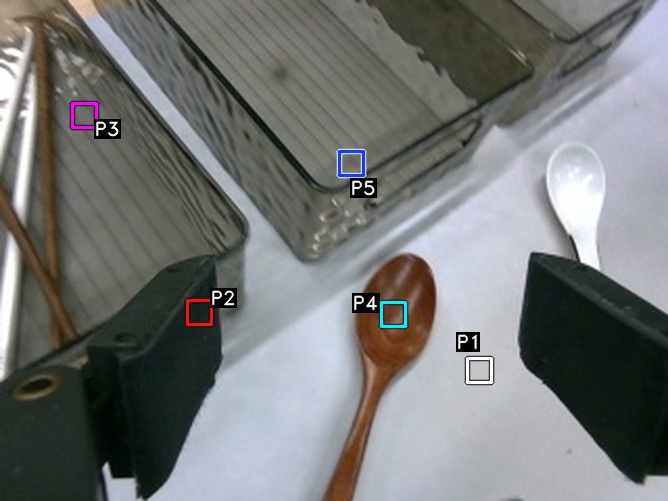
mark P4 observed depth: 0.233 meters
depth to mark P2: 0.085 meters
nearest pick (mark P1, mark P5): mark P1
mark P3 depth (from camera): 0.274 meters
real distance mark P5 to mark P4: 0.108 meters
